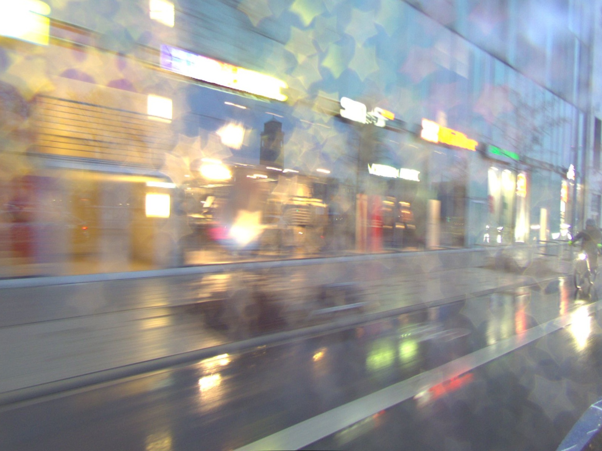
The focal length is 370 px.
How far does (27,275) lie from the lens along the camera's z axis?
6904mm

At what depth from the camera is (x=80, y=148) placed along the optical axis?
7.43m

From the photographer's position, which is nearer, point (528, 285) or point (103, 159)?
point (103, 159)

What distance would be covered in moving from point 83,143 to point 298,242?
11.4m

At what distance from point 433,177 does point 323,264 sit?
6.77 m

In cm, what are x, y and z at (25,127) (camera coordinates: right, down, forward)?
(-504, -173, 683)

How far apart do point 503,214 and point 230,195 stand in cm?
3618

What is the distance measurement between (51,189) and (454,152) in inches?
567

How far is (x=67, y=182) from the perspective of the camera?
7.31m

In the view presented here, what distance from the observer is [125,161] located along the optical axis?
7930 mm

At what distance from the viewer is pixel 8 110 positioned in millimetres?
6597

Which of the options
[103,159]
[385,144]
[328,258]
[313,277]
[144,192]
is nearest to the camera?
[103,159]

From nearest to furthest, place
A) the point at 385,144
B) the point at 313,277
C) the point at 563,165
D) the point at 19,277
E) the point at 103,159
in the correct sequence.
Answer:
the point at 19,277, the point at 103,159, the point at 313,277, the point at 385,144, the point at 563,165

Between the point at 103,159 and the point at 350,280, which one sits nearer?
the point at 103,159

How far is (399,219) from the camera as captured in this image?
13584mm

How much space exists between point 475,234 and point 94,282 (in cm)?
1546

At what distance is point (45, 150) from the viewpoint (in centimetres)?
709

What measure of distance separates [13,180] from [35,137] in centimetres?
85

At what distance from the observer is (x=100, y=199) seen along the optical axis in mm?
7679

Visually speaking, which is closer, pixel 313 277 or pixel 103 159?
pixel 103 159

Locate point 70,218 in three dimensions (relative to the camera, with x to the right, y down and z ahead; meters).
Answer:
(-4.54, -0.14, 7.38)

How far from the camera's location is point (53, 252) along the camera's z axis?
23.7ft

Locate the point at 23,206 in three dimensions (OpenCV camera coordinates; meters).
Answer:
(-5.11, -0.33, 6.91)
